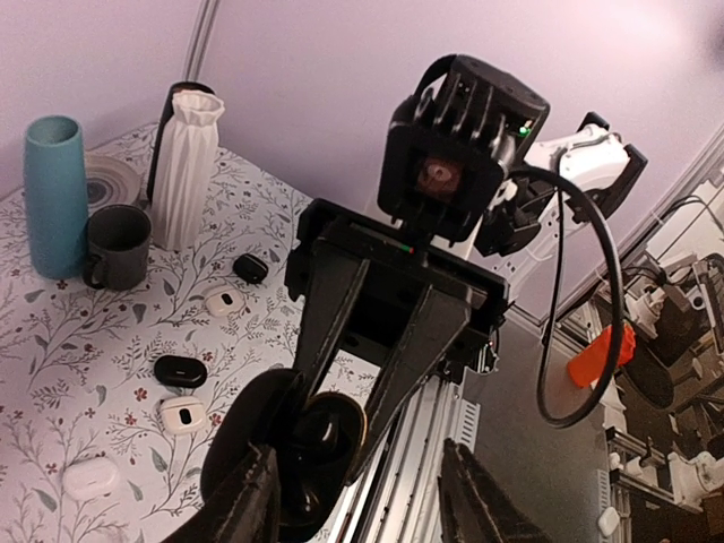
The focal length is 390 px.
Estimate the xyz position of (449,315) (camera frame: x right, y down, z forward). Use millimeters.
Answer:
(35, 19, 145)

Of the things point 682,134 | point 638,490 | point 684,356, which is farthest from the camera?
point 684,356

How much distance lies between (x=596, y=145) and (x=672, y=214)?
1.452 ft

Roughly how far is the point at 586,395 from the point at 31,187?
1.073 meters

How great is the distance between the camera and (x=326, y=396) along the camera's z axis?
0.117 meters

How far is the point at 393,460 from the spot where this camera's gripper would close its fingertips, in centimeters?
43.7

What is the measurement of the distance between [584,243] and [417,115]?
774 mm

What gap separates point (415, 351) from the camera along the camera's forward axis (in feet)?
0.451

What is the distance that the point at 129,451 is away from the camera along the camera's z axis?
0.342 metres

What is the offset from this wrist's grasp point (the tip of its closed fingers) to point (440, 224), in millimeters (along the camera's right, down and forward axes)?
(27, -66, 34)

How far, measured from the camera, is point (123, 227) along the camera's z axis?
0.471 m

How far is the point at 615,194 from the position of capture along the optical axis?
1.245ft

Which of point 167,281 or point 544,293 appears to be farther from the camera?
point 544,293

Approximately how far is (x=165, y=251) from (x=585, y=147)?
0.585 meters

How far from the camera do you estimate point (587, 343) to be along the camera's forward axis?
910mm

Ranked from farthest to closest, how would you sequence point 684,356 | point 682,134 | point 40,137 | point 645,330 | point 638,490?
point 684,356 → point 645,330 → point 638,490 → point 682,134 → point 40,137

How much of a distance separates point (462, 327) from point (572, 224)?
393 millimetres

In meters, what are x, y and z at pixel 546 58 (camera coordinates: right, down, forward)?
(0.332, -0.366, 0.557)

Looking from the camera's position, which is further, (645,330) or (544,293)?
(645,330)

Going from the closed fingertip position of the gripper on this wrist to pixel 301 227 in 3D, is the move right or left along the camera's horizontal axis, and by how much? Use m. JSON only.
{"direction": "left", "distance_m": 0.026}

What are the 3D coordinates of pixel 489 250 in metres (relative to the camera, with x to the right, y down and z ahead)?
(0.093, -0.011, 0.265)

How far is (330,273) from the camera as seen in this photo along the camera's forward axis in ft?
0.487

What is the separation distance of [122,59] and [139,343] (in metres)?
0.529

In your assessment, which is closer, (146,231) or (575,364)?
(146,231)

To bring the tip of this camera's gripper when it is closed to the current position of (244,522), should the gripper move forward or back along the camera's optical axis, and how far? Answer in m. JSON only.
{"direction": "back", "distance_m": 0.028}

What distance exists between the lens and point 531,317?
856mm

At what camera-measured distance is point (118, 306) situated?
0.455 meters
